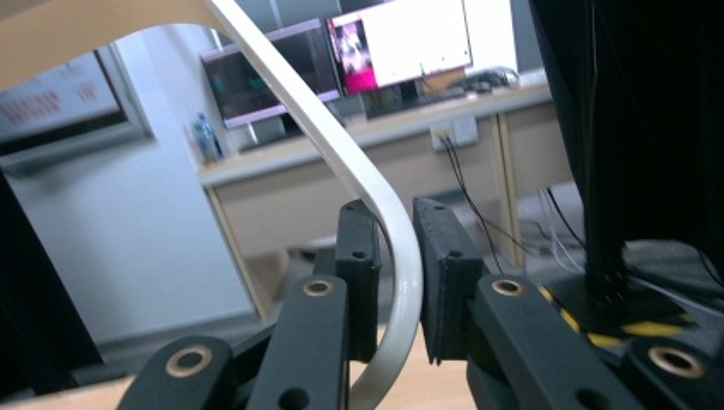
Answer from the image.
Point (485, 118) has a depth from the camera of 1.4 m.
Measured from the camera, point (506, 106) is 1.3 m away.
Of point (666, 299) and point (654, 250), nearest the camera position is point (666, 299).
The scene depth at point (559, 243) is 1.6 m.
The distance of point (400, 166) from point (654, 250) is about 1.0 m.
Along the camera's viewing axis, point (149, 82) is 1.3 m out.
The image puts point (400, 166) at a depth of 1.4 m.
